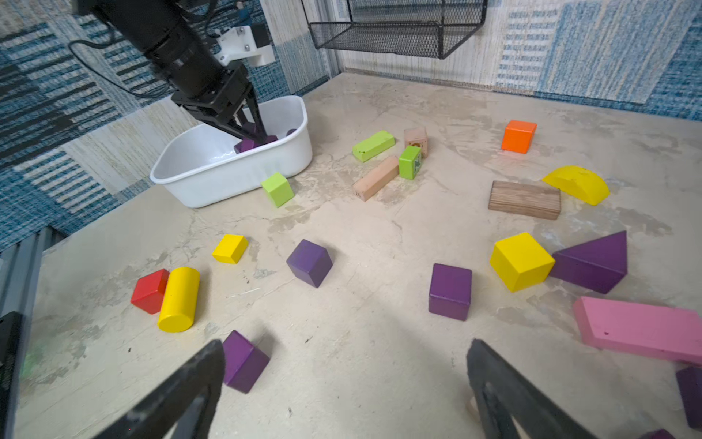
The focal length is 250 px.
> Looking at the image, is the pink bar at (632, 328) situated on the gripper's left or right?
For the pink bar at (632, 328), it's right.
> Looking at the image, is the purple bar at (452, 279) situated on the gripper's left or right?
For the purple bar at (452, 279), it's right.
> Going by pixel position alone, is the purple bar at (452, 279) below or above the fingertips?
In the camera image, the purple bar at (452, 279) is above the fingertips.
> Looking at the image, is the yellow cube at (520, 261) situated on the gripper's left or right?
For the yellow cube at (520, 261), it's right.
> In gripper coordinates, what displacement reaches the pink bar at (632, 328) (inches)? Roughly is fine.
Shift 7 inches right, 2 inches down and 2 inches forward.
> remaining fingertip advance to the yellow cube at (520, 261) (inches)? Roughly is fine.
4 inches forward.
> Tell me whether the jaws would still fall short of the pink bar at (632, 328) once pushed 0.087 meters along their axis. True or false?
false
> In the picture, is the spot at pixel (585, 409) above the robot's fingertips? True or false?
False.
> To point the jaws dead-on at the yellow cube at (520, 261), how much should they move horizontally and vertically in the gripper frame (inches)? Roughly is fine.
Go 5 inches right and 1 inch down.
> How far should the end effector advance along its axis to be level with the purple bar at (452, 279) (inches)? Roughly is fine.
The purple bar at (452, 279): 4 inches.
